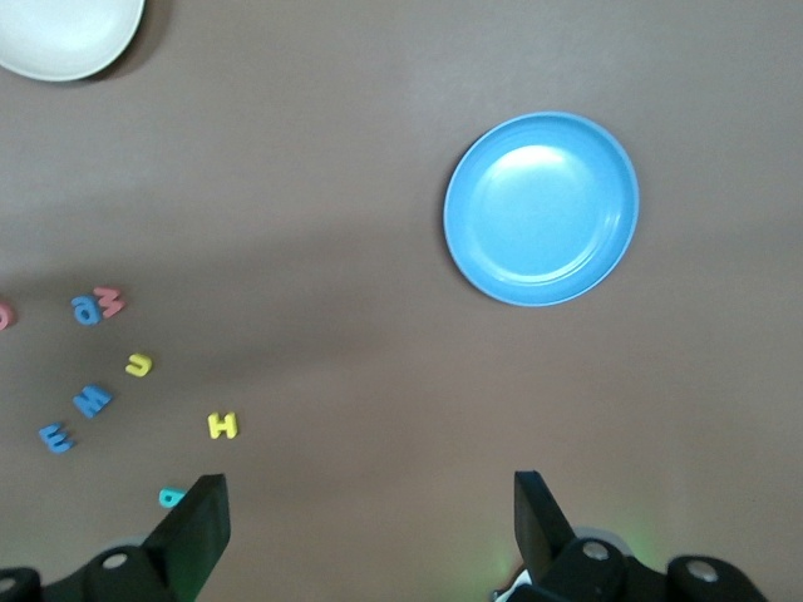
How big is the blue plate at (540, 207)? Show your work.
Actual size ≈ 20.0 cm
Edge pixels: (443, 209), (639, 209)
Size in pixels = 639 − 443 = 196 px
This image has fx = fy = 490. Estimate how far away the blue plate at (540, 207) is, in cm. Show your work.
Depth = focal length × actual size / size in pixels = 490 × 20.0 / 196 = 50.0 cm
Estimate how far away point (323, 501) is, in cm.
62.8
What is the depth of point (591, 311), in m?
0.549
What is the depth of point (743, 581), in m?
0.093
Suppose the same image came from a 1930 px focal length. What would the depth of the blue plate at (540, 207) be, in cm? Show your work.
Depth = focal length × actual size / size in pixels = 1930 × 20.0 / 196 = 196.9 cm
